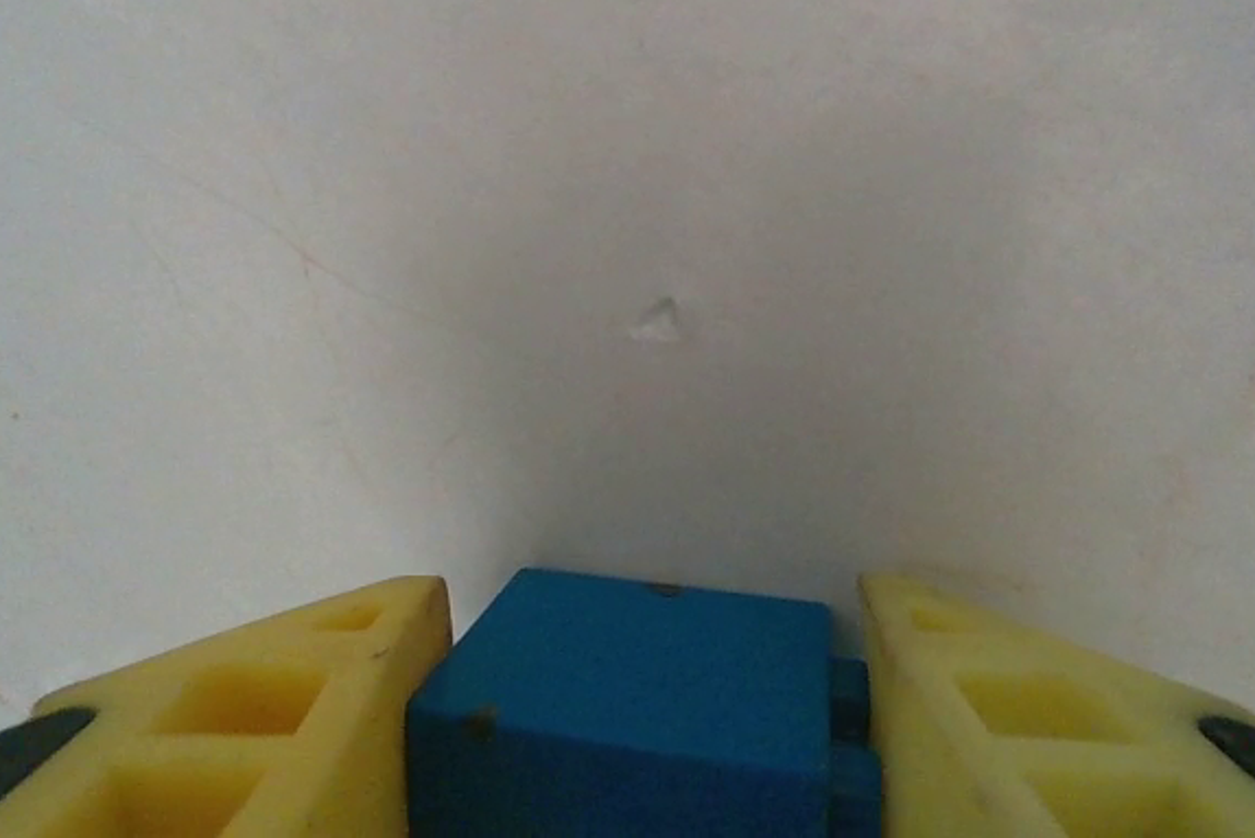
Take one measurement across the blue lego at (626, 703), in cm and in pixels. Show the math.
True span: about 3.9 cm
Edge pixels: (412, 703), (831, 703)
Span in pixels = 831 - 412 = 419 px
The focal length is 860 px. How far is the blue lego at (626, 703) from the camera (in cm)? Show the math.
Distance from the camera = focal length * true span / span in pixels = 860 * 3.9 / 419 = 8.0 cm
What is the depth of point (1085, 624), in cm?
9.2
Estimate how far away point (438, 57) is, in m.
0.103
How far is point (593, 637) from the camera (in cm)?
9.1
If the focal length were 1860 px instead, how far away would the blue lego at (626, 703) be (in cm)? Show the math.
Distance from the camera = focal length * true span / span in pixels = 1860 * 3.9 / 419 = 17.3 cm
